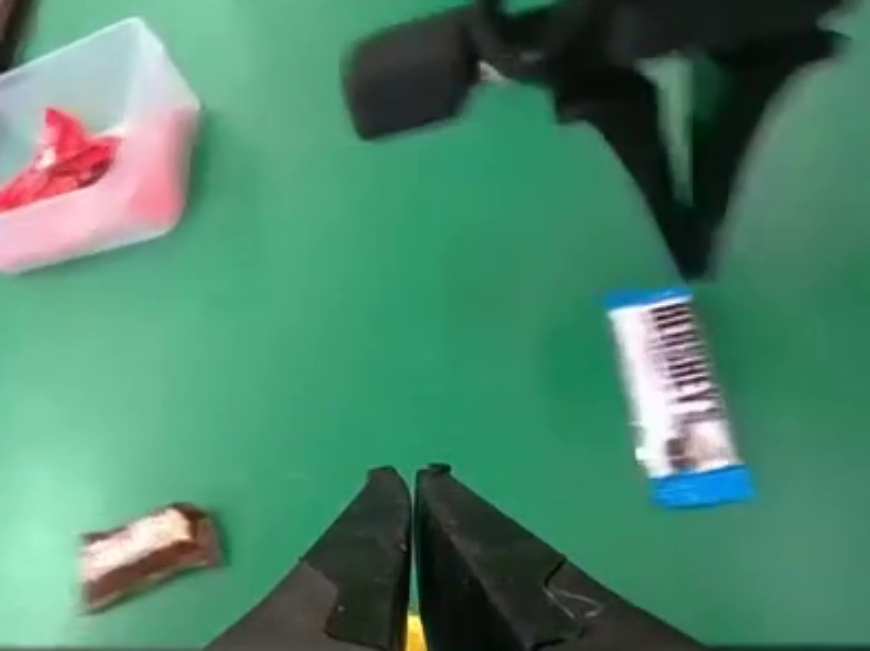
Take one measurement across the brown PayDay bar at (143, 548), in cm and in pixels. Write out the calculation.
Actual size ≈ 3.1 cm
Endpoints: (134, 522), (154, 580)
Size in pixels = √((154 - 134)² + (580 - 522)²) = 61 px
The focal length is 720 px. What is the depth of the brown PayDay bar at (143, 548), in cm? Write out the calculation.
Distance = focal length · actual size / size in pixels = 720 · 3.1 / 61 = 36.6 cm
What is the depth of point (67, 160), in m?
0.494
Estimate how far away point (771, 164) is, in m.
0.293
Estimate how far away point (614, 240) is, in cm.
31.3
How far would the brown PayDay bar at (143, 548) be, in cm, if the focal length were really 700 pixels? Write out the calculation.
Distance = focal length · actual size / size in pixels = 700 · 3.1 / 61 = 35.6 cm
